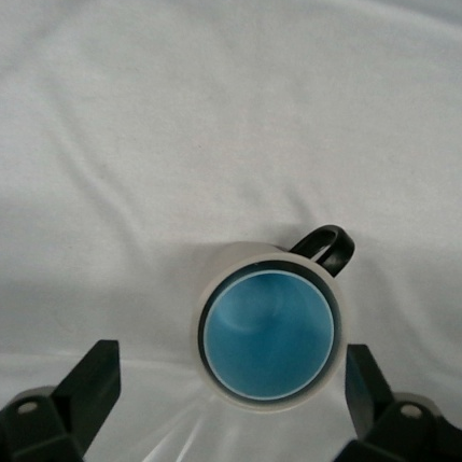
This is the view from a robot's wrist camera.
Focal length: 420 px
Prompt: Distance the end effector must still advance to draw even with the mug?
Response: Approx. 13.7 centimeters.

Prompt: Please say if the mug is on the left or right of the tool.
Response: Right.

